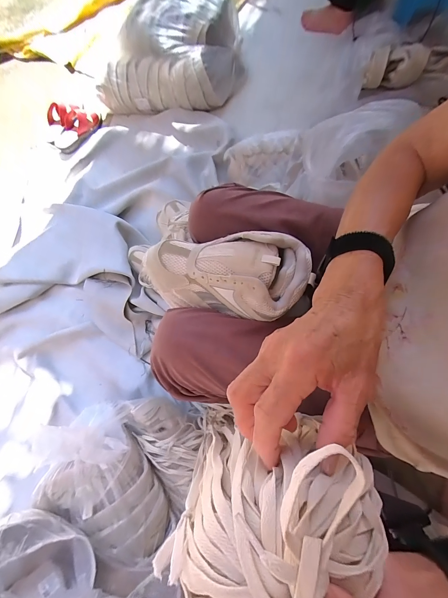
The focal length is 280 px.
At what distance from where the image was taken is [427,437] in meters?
0.281

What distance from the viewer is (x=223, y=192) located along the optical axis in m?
0.430

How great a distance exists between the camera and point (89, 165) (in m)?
1.063

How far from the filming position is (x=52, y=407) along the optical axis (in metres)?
0.759

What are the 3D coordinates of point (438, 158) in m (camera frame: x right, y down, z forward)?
(0.196, -0.128, 0.250)

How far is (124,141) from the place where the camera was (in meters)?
1.076

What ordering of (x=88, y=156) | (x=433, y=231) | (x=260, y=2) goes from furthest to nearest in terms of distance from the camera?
(x=260, y=2) > (x=88, y=156) > (x=433, y=231)

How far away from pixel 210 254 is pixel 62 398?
681 millimetres

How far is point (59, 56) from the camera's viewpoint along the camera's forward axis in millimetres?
1331

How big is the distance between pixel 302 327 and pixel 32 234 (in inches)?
42.19

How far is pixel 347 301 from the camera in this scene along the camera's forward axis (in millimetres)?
205

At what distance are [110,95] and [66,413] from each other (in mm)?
1120

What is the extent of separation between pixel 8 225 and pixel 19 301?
343 mm

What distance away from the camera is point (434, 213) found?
270 millimetres

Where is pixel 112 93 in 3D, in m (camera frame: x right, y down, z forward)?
(-0.422, -0.776, 1.054)

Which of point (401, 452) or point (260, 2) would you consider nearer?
point (401, 452)

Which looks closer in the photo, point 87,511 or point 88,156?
point 87,511

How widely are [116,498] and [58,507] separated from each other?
12.2 cm

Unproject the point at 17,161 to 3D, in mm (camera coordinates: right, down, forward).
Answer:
(-791, -527, 1076)

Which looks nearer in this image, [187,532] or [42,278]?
[187,532]

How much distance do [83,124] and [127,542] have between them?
4.298 feet

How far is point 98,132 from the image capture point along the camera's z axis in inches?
42.46

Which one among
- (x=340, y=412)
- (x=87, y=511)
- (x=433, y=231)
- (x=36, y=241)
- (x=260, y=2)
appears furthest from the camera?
(x=260, y=2)
